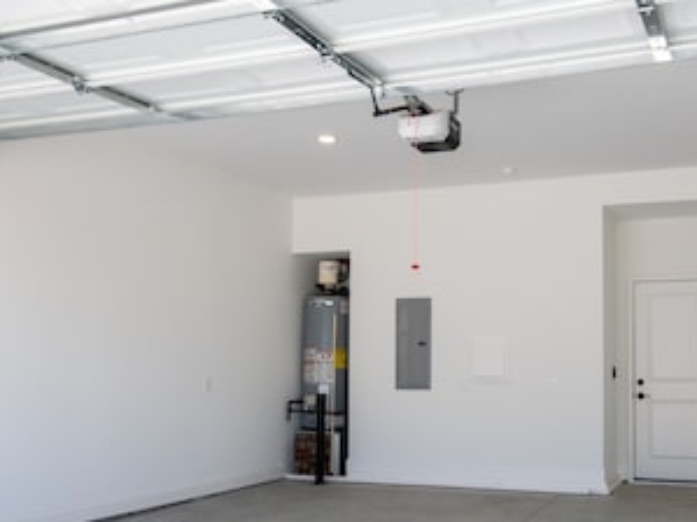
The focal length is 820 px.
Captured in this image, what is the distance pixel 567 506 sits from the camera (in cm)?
669

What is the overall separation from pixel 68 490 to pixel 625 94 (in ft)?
16.0

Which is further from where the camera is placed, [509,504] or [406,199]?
[406,199]

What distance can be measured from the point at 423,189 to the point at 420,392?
6.79 feet

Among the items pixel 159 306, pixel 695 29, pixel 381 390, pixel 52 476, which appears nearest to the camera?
pixel 695 29

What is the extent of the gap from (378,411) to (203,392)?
1870mm

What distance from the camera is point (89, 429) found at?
6.41 m

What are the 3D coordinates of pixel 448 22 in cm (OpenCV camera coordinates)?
(43, -99, 353)

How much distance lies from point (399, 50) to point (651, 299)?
17.6 feet

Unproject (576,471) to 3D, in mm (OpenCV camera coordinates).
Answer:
(2167, 1996, 7397)

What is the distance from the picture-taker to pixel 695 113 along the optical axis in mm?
5716

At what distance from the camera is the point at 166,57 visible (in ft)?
13.3

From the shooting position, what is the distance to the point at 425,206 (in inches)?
333

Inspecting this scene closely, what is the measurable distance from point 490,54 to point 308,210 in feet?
17.3

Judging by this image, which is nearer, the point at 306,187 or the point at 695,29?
the point at 695,29

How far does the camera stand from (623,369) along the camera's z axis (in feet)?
26.8

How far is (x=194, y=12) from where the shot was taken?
351 centimetres

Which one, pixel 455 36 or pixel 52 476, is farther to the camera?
pixel 52 476

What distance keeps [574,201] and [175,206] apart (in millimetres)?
3650

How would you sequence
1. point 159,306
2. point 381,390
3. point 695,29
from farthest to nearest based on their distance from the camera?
point 381,390 → point 159,306 → point 695,29

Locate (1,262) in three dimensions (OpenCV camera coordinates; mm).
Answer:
(-2316, 33, 5877)

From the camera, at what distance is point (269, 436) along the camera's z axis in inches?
332

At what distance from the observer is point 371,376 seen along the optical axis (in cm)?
852
